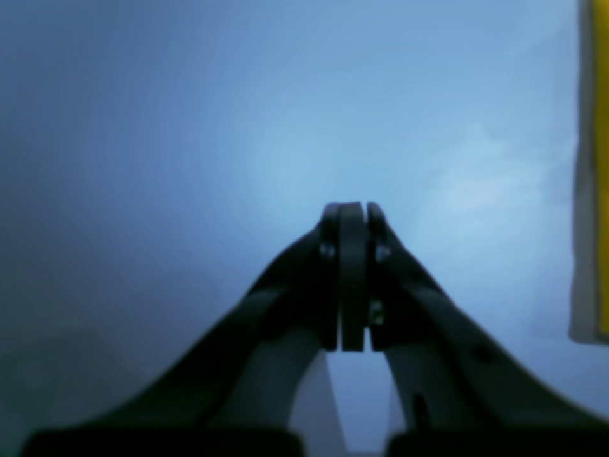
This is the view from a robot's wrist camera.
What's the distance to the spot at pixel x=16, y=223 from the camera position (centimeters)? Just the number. 27
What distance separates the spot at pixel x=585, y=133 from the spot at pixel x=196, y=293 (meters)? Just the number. 0.25
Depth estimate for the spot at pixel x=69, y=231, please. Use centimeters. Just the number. 25
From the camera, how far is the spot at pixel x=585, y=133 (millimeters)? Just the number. 173
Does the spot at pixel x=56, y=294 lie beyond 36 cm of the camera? No.
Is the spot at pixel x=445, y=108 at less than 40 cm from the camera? Yes.
